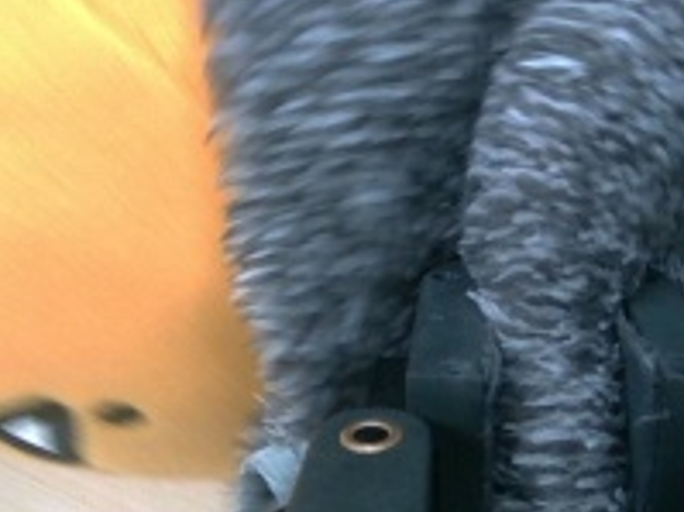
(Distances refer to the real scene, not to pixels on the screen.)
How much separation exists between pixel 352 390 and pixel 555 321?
2.6cm

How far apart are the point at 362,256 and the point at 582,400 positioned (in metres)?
0.029

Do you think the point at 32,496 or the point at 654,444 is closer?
the point at 654,444

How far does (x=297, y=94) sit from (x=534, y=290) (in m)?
0.032

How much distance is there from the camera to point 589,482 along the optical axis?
0.243 ft

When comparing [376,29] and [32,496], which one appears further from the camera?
[32,496]

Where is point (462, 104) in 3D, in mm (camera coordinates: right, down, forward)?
(13, -16, 80)

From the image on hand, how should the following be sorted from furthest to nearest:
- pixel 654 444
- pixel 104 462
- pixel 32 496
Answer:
pixel 32 496
pixel 104 462
pixel 654 444

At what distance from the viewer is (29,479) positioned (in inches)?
7.46

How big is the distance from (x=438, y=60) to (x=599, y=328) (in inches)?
1.31

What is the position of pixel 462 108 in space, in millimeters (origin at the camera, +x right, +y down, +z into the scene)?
(13, -16, 80)

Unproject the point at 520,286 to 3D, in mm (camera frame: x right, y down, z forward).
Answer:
(19, 3, 77)

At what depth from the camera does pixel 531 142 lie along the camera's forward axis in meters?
0.074

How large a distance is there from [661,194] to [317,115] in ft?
0.123

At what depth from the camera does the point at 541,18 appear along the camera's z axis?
0.248 feet

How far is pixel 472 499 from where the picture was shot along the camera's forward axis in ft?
0.234

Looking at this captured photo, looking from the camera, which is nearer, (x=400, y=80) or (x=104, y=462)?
(x=400, y=80)

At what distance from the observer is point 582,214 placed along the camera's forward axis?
7.4cm

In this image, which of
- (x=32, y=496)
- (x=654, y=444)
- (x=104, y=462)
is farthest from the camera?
(x=32, y=496)

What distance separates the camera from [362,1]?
0.077 meters

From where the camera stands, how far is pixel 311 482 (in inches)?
2.46

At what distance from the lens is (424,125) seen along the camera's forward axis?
0.080m
